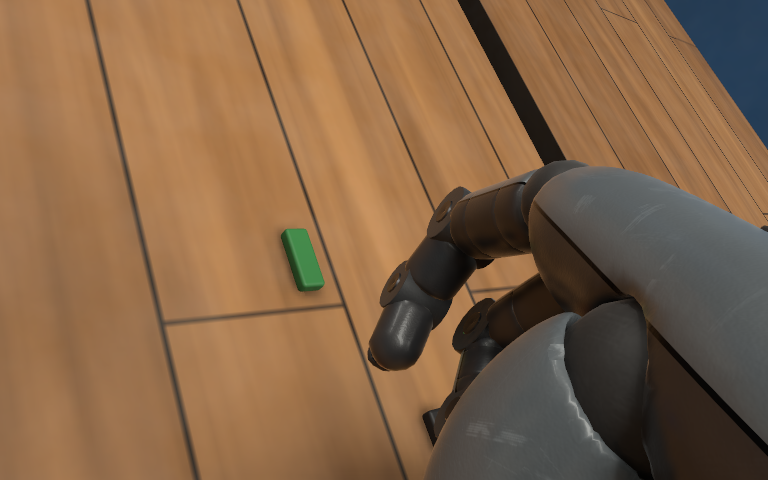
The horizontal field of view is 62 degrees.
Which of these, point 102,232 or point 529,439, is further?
point 102,232

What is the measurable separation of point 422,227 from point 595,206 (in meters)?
0.310

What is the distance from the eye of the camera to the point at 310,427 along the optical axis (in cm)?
29.5

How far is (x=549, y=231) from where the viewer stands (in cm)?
11.3

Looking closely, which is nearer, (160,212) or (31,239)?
(31,239)

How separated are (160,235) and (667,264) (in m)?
0.261

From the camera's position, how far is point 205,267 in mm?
307

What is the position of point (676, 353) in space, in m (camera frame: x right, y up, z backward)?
(0.033, -0.013, -0.073)

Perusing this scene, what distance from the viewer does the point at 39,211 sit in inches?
10.81

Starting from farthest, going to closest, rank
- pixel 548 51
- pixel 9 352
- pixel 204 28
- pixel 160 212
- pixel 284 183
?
pixel 548 51 > pixel 204 28 > pixel 284 183 > pixel 160 212 > pixel 9 352

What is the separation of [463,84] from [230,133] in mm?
252

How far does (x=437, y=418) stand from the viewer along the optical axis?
16.0 centimetres

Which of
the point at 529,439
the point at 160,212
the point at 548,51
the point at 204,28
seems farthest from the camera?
the point at 548,51

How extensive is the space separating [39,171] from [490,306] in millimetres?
218

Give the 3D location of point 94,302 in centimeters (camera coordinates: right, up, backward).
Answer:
(-12.1, -2.6, -26.8)

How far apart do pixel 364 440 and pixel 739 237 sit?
0.250 metres

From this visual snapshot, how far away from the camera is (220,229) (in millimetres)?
324

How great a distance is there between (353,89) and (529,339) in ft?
1.255

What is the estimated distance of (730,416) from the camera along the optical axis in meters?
0.063

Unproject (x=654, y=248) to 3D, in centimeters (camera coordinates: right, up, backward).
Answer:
(3.7, -0.1, -8.8)

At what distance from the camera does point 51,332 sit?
0.826 ft

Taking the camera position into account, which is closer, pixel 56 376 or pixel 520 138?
pixel 56 376

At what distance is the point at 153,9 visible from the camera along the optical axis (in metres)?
0.379
